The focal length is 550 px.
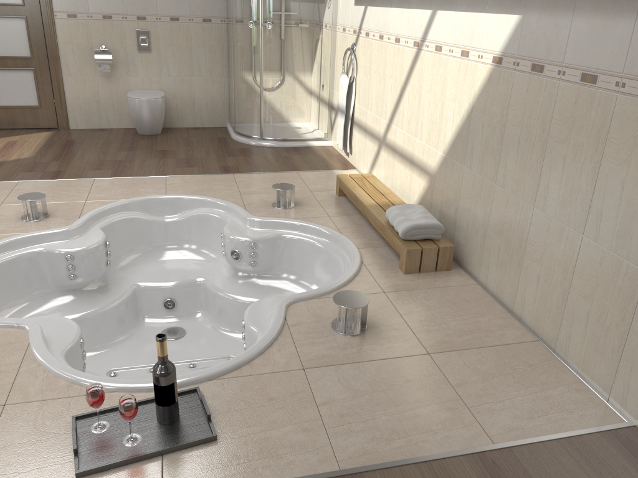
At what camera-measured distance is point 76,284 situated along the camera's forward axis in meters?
3.13

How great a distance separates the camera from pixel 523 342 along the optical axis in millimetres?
2257

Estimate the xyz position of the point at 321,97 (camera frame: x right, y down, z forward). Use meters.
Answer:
(0.03, -1.29, 5.03)

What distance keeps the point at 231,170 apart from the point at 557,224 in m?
2.78

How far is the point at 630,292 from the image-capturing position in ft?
5.93

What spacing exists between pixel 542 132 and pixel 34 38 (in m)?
4.74

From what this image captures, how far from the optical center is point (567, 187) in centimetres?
207

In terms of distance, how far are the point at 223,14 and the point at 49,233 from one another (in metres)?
3.20

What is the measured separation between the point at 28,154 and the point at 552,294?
4.15m

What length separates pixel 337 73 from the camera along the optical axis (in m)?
4.89

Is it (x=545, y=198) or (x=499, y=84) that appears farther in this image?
(x=499, y=84)

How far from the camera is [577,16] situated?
1967mm

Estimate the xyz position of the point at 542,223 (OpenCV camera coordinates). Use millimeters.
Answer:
(903, -62, 2227)

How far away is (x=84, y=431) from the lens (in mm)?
1691

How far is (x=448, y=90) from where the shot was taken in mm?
2928

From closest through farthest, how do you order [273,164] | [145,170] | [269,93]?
[145,170] → [273,164] → [269,93]

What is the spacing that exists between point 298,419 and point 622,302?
1144 mm

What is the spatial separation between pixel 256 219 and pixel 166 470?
6.37ft

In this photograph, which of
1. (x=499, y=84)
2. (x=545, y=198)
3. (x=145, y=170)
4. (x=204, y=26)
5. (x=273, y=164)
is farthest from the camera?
(x=204, y=26)

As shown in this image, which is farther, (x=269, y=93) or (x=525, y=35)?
(x=269, y=93)

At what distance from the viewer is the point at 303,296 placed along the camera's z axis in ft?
8.20

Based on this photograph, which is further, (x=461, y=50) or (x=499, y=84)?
(x=461, y=50)

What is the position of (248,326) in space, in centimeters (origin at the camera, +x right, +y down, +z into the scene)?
(-30, 38, 240)
